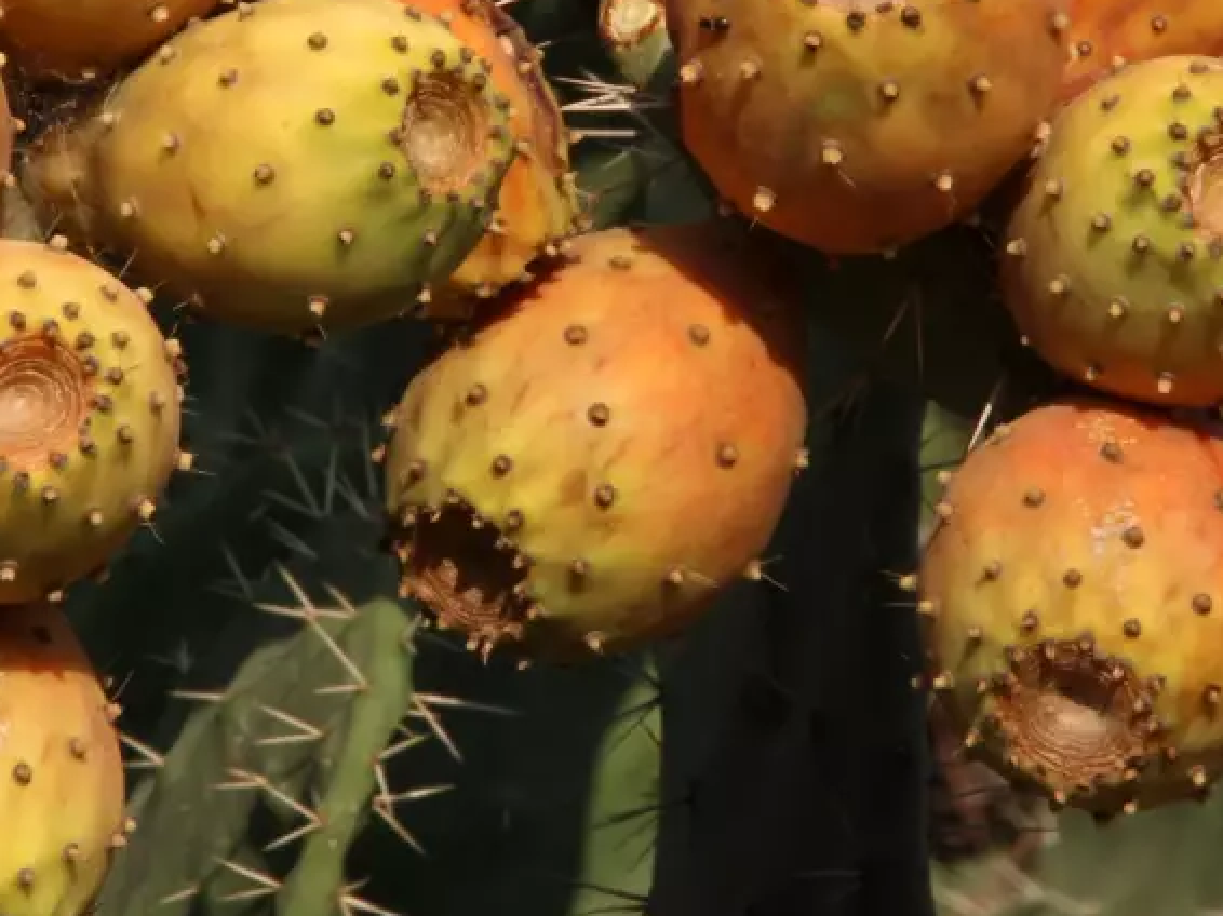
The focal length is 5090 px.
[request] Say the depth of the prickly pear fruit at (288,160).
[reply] 27.6 inches
